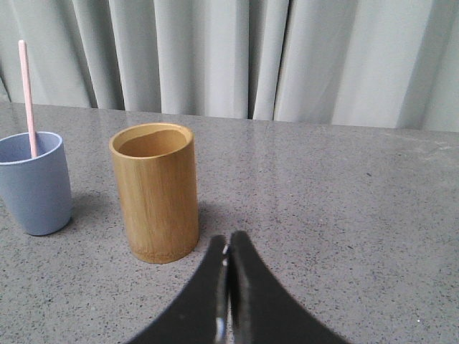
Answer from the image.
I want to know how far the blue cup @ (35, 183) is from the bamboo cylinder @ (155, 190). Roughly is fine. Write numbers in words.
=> Fourteen centimetres
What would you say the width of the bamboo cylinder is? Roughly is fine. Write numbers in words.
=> Eight centimetres
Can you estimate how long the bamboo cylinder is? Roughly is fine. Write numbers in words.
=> Fifteen centimetres
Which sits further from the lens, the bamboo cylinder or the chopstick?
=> The chopstick
